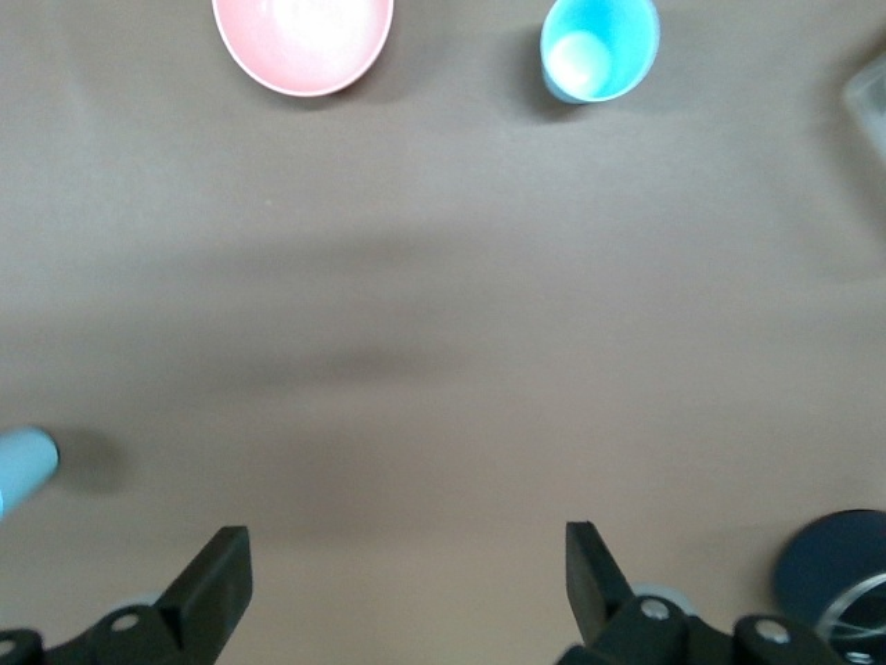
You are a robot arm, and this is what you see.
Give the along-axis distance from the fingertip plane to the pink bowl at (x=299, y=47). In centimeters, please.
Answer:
31.7 centimeters
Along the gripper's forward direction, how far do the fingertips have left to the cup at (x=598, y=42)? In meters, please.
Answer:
0.303 meters
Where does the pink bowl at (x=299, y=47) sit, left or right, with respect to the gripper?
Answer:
Left
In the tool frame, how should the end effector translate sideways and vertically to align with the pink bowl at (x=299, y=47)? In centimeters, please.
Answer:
11.0 centimeters to the left / 26.6 centimeters up
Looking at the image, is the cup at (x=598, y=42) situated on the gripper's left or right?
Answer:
Right
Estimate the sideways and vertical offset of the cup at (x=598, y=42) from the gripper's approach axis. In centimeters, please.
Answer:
13.8 centimeters to the right / 26.6 centimeters up
